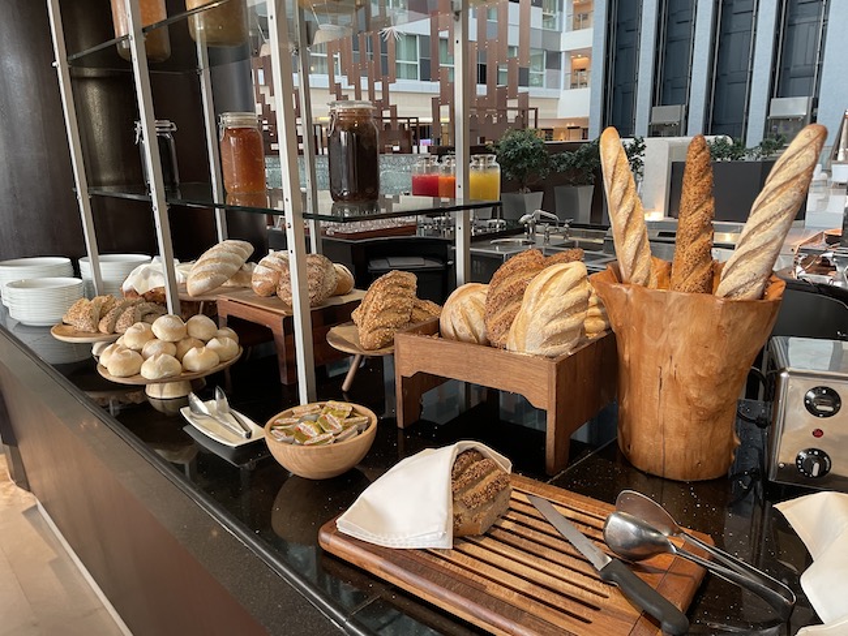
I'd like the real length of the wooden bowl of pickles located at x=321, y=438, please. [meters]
about 0.16 meters
